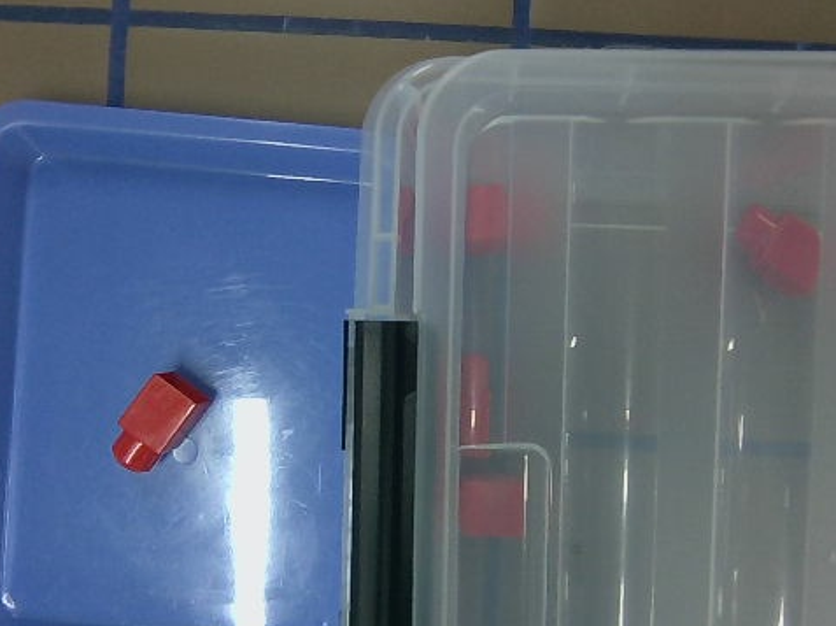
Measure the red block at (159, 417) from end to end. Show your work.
Physical size: about 6.1 cm
Endpoints: (122, 466), (189, 380)
Apparent size = sqrt((189 - 122)^2 + (466 - 380)^2) = 109 px
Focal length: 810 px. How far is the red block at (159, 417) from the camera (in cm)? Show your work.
Distance from the camera = focal length * physical size / apparent size = 810 * 6.1 / 109 = 45.3 cm
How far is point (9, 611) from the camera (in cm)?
49.2
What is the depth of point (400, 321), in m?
0.311
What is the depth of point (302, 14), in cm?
47.4
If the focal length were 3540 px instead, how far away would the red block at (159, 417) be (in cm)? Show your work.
Distance from the camera = focal length * physical size / apparent size = 3540 * 6.1 / 109 = 198.1 cm
